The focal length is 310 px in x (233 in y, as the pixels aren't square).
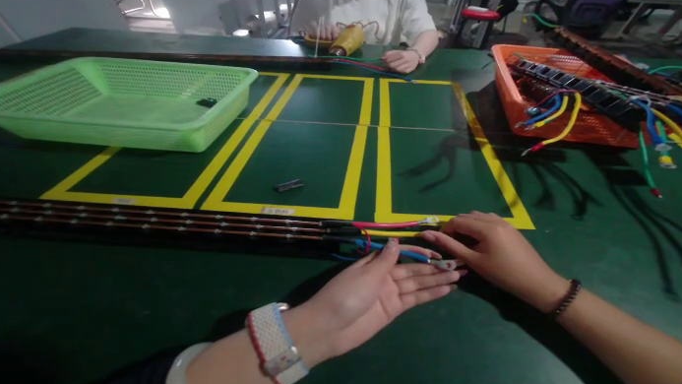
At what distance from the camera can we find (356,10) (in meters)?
0.92

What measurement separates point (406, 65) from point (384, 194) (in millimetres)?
526

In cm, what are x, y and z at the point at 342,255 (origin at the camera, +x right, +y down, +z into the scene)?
(0.3, 8.6, 34.2)

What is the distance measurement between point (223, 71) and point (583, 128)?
2.341 ft

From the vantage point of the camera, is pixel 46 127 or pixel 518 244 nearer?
pixel 518 244

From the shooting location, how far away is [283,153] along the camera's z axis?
19.47 inches

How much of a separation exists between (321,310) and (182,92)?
0.62 m

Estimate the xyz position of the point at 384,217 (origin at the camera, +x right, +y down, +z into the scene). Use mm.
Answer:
(56, 41, 394)

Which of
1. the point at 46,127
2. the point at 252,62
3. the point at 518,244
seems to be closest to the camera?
the point at 518,244

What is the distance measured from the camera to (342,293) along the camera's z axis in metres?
0.27

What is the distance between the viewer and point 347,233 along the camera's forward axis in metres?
0.33

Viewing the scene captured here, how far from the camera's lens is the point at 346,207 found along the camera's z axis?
1.348 feet

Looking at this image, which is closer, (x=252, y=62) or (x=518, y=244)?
(x=518, y=244)

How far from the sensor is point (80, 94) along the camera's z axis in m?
0.58

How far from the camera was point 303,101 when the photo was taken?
0.63 meters

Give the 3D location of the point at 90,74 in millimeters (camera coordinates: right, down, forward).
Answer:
(-475, -298, 584)

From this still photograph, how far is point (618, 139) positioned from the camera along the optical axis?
0.53 m

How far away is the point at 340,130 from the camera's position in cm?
54.4

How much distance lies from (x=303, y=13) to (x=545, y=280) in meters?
1.15

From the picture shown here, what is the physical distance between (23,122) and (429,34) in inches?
37.92

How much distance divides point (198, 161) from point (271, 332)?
346 millimetres

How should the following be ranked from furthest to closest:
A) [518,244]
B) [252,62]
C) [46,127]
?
1. [252,62]
2. [46,127]
3. [518,244]
